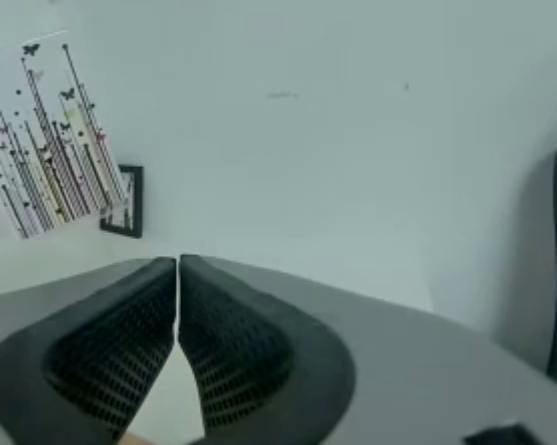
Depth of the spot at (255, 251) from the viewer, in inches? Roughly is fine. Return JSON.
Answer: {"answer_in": 22}
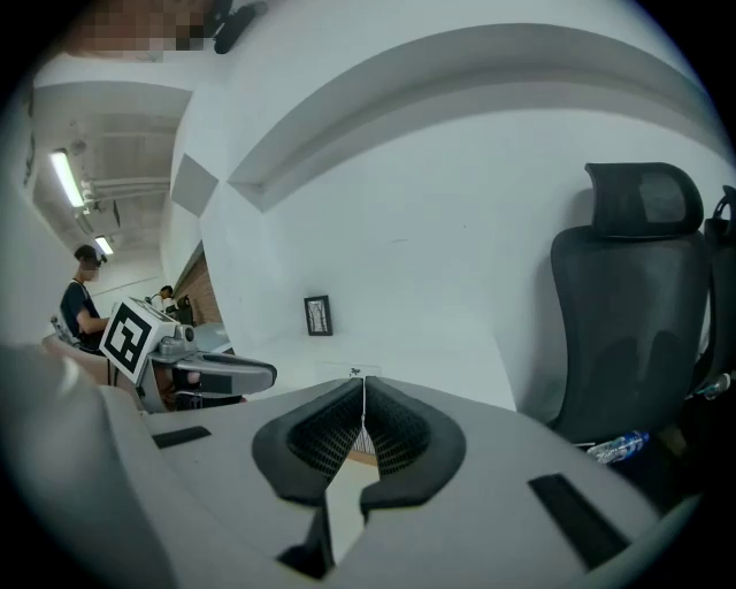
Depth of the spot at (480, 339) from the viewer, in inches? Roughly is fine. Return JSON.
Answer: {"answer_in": 15}
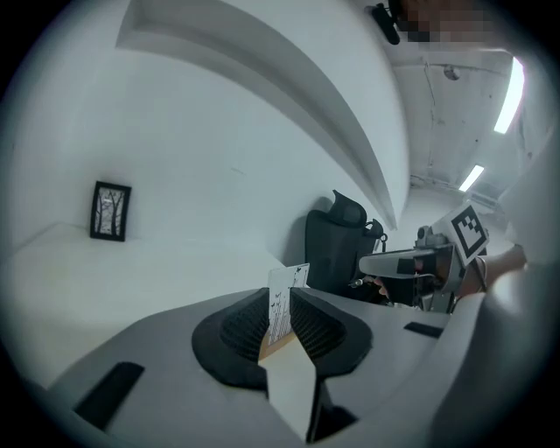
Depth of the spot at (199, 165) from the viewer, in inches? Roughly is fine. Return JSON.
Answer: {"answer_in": 13}
